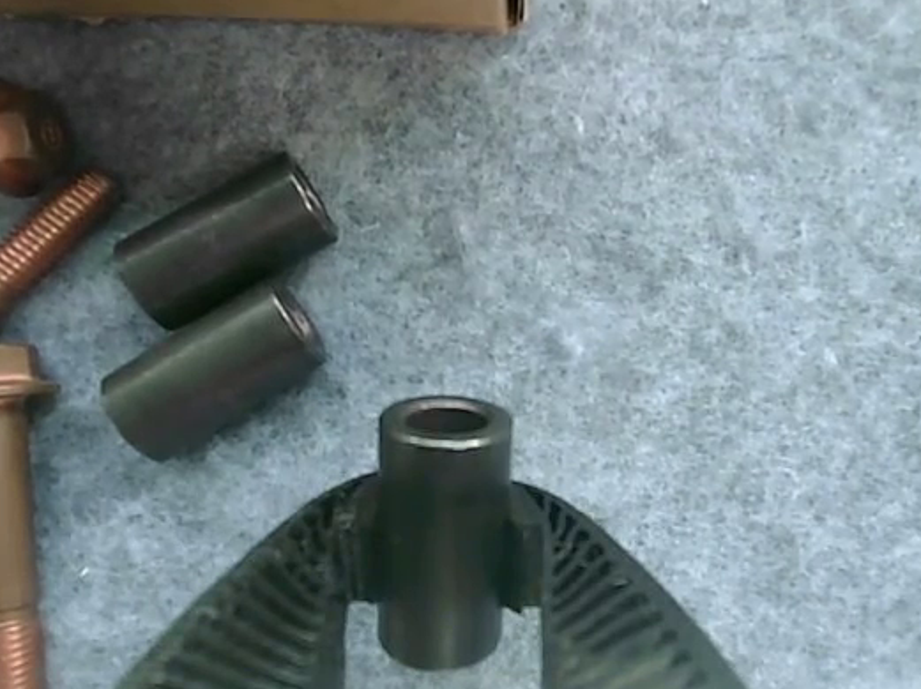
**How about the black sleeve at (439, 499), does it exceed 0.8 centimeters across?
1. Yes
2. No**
1.

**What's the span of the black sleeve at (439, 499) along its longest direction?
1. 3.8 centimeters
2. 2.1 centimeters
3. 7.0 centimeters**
1.

